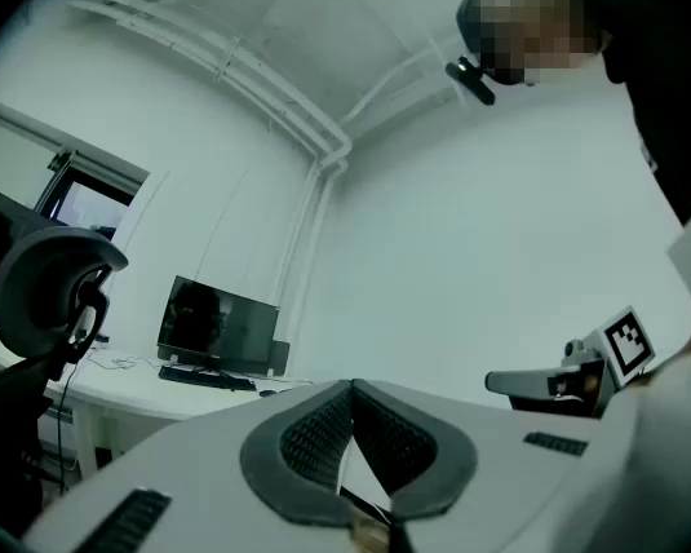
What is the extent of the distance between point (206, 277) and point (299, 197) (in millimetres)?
1057

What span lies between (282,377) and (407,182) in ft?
5.932

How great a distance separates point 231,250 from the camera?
1249 millimetres

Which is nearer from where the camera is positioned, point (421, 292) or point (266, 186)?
point (421, 292)

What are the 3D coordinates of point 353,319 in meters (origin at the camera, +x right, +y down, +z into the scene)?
(0.056, 0.319, 1.407)

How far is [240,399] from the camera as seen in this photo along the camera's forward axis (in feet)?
2.199

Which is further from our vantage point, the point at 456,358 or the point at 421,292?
the point at 421,292

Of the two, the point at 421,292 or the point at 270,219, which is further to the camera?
the point at 270,219

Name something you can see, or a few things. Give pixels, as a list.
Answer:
- chair headrest (51, 288)

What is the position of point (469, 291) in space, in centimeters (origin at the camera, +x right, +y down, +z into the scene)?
(65.5, 7.1, 92.0)

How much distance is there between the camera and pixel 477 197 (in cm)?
105.1

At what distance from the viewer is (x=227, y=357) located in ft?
3.048

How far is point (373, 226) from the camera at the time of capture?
1611 mm

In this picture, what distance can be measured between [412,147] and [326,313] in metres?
1.745

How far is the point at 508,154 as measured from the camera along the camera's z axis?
0.964m

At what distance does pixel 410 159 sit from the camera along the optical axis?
160.0 cm

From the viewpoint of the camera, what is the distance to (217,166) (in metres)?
1.198

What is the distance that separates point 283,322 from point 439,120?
2.338 m
